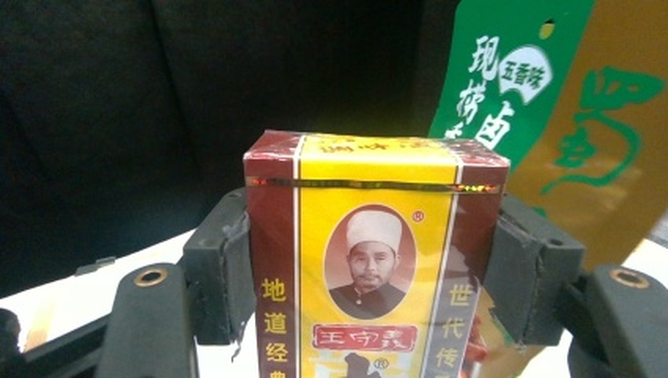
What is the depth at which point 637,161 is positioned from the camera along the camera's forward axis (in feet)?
0.359

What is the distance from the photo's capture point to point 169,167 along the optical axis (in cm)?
106.8

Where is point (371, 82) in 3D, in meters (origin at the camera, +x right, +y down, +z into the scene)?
(0.142, -0.399, 1.290)

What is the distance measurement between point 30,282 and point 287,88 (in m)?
0.981

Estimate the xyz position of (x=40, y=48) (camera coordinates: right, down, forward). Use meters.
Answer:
(-0.694, -0.333, 0.806)

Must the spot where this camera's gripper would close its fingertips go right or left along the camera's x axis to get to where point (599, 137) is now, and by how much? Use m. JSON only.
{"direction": "right", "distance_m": 0.086}

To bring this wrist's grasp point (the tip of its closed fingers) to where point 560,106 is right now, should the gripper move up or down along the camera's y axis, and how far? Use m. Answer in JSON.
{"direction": "up", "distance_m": 0.039}

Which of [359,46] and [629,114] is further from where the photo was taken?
[359,46]

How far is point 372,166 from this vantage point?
0.070 metres

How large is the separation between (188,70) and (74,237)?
0.606 m

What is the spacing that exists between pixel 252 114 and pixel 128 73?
1.182 ft

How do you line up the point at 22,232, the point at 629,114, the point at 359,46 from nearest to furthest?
the point at 629,114 < the point at 22,232 < the point at 359,46

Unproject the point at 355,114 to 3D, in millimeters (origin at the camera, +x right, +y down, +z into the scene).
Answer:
(84, -286, 1320)

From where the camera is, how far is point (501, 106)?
0.168 metres

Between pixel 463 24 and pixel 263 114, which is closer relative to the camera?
pixel 463 24

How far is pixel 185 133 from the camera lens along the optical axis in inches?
41.24

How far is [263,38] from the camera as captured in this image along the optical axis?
104.2 cm

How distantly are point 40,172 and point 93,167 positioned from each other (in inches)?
4.67

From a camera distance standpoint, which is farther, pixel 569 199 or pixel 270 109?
pixel 270 109

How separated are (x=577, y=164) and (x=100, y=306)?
0.369 meters

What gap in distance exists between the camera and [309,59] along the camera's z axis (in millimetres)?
1137

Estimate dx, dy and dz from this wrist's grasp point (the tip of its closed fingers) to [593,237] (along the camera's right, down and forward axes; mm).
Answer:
(80, 10, 4)

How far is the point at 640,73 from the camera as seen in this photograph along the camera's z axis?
0.349 ft

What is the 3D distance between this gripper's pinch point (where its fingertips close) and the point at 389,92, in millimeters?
1317

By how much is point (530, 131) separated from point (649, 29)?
0.171ft

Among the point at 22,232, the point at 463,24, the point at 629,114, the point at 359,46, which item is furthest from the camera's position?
the point at 359,46

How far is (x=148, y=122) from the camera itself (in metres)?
0.984
